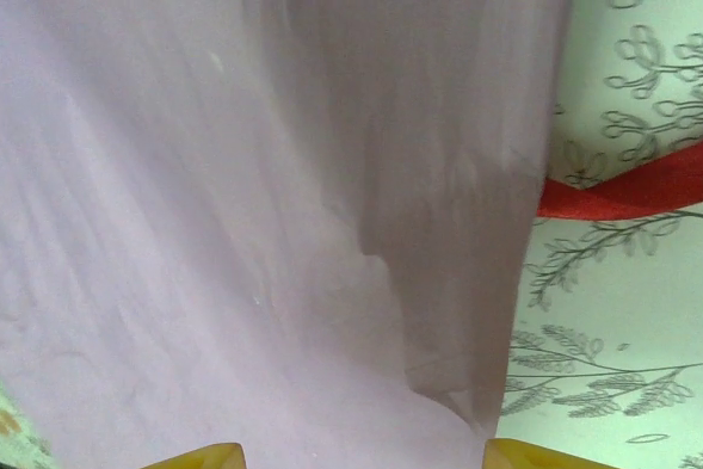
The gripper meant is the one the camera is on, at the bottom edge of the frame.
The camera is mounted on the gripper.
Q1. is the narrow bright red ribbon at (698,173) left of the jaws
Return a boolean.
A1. false

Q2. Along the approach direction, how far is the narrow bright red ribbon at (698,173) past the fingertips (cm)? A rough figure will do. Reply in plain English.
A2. The along-axis distance from the fingertips to the narrow bright red ribbon at (698,173) works out to 3 cm.

